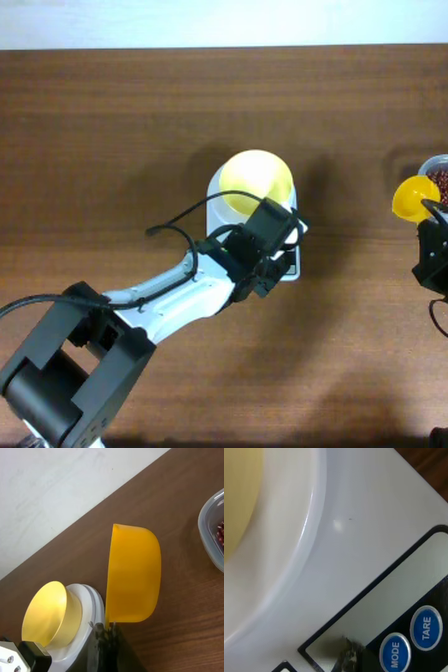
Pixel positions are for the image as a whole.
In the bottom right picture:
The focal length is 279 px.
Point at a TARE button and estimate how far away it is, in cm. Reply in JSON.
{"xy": [427, 626], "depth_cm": 9.6}
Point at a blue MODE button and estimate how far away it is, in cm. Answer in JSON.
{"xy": [394, 655], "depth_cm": 9.7}
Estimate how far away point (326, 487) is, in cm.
9.4
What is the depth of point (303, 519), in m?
0.09
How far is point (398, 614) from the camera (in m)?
0.10
